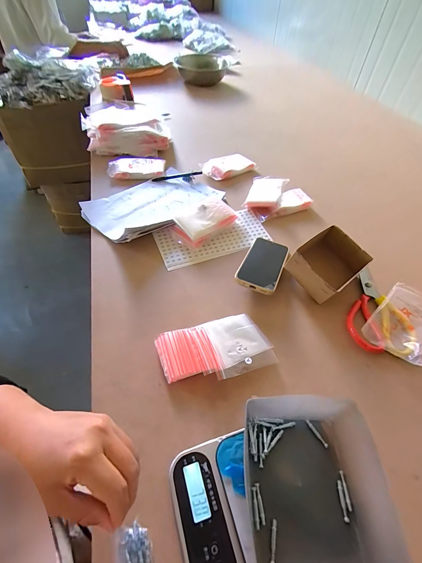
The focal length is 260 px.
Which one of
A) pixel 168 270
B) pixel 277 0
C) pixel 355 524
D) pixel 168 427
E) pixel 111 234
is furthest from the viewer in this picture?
pixel 277 0

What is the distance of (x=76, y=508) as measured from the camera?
22.8cm

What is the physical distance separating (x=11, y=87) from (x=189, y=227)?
1068 mm

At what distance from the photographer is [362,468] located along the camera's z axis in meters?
0.281

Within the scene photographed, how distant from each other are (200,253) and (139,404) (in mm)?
308

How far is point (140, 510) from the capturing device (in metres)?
0.308

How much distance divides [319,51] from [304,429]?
5.717 ft

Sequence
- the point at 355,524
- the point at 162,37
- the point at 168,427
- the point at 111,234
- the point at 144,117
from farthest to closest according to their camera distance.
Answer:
the point at 162,37, the point at 144,117, the point at 111,234, the point at 168,427, the point at 355,524

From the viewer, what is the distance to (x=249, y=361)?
0.401m

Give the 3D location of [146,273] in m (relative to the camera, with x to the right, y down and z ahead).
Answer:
(-0.129, -0.017, 0.525)

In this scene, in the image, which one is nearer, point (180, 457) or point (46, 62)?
point (180, 457)

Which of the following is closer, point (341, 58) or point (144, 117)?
point (144, 117)

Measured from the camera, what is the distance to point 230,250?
1.878 feet

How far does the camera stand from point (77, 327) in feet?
4.158

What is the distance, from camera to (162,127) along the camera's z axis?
849 mm

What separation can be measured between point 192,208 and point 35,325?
1104 mm

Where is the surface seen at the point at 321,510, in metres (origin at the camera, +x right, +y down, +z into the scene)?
(0.117, 0.241, 0.278)

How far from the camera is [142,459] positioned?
0.338 meters

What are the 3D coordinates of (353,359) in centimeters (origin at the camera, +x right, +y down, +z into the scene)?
(23.0, 12.6, 42.6)

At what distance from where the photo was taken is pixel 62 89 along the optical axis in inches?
42.75

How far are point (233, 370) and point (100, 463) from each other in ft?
0.693

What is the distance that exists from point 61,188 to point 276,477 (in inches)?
60.37

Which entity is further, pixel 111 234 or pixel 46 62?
pixel 46 62
